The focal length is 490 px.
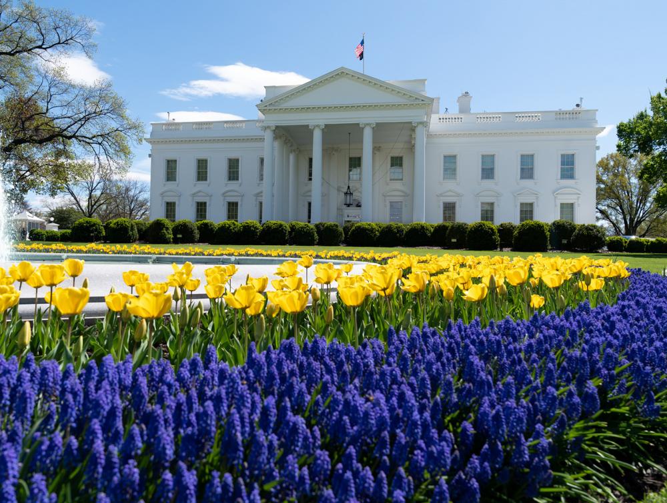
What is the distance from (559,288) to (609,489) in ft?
10.6

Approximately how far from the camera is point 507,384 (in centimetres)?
201

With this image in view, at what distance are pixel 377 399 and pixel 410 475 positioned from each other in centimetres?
29

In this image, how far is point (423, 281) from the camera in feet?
11.9

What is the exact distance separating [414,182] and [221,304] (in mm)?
31830

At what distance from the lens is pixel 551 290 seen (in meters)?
4.87

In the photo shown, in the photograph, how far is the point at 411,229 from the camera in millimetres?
29688

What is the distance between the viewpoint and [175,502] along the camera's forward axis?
4.40ft

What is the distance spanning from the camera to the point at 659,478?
2410mm

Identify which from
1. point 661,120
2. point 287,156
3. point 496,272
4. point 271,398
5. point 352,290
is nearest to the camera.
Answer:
point 271,398

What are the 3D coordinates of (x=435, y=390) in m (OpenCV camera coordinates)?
(0.45, 0.62, 2.17)

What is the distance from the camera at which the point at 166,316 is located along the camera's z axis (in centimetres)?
402

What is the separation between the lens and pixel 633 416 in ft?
8.00

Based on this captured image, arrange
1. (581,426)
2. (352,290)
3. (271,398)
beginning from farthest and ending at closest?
(352,290) → (581,426) → (271,398)

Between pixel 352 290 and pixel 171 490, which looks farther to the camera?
pixel 352 290

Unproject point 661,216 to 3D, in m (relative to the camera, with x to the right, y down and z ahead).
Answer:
(37.82, -3.99, 56.41)

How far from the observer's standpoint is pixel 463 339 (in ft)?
9.36

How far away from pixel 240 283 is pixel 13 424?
3.60 m

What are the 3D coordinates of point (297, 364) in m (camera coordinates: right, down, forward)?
(-0.16, 0.52, 2.23)

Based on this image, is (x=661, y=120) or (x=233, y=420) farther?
(x=661, y=120)

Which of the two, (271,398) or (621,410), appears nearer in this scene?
(271,398)

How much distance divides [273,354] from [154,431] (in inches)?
30.1

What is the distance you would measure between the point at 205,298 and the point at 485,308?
2.45 m
